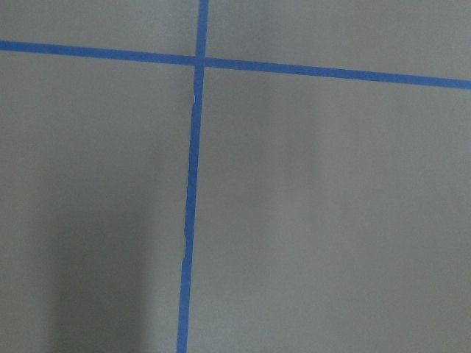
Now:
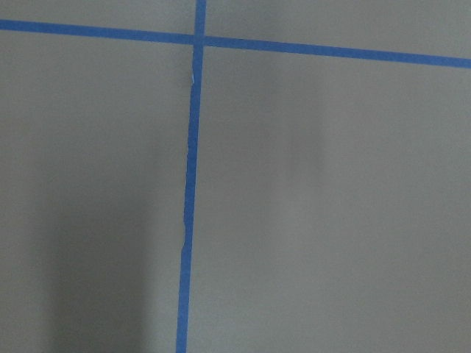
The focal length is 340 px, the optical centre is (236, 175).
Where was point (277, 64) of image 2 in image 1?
[274, 84]
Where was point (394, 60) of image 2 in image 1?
[386, 81]
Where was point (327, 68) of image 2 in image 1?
[322, 87]
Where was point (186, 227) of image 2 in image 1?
[186, 240]
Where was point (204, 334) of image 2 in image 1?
[203, 345]
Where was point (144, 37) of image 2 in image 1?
[148, 59]
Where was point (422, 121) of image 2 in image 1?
[413, 139]
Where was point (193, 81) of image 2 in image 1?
[194, 100]
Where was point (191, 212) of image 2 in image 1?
[191, 226]
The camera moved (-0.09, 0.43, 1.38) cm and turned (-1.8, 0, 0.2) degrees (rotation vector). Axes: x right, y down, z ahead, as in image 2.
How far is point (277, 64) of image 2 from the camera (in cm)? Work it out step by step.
Same point in image 1: (274, 84)
Lens distortion: small
With the camera's turn undone = (274, 84) rotated by (1.8, 0, -0.2) degrees = (274, 72)
Parallax in y = 72 - 64 = 8 px, too small to triangulate
Estimated depth ≈ 34.5 cm
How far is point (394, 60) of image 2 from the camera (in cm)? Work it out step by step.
Same point in image 1: (386, 81)
Lens distortion: small
With the camera's turn undone = (386, 81) rotated by (1.8, 0, -0.2) degrees = (387, 69)
Parallax in y = 69 - 60 = 9 px, too small to triangulate
Estimated depth ≈ 35.6 cm
